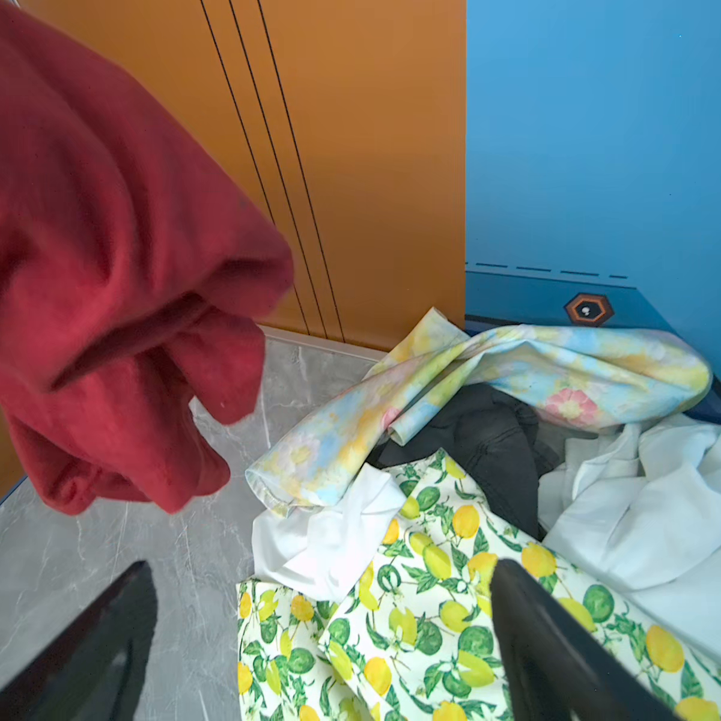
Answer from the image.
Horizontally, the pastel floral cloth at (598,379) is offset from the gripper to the right.
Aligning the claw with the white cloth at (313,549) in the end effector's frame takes 0.6cm to the left and 25.2cm down.
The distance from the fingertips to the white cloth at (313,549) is 32.7cm.
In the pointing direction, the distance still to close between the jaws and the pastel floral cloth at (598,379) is 27.0cm.
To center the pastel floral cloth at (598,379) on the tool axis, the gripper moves 26.8cm to the right and 11.2cm down.
